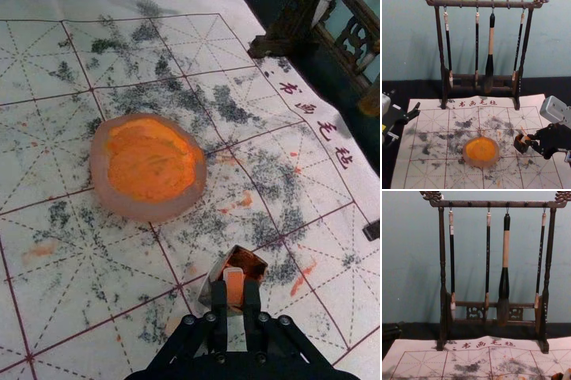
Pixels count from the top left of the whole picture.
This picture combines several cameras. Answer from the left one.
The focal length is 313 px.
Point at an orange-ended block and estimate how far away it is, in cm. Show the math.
Position in the image: (235, 277)
Edge pixels: (233, 267), (233, 308)
Size in the image = 308 - 267 = 41 px
True size ≈ 2.0 cm
Depth = focal length · true size / size in the image = 313 · 2.0 / 41 = 15.3 cm
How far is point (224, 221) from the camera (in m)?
0.260
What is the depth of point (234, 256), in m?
0.199
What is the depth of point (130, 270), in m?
0.224
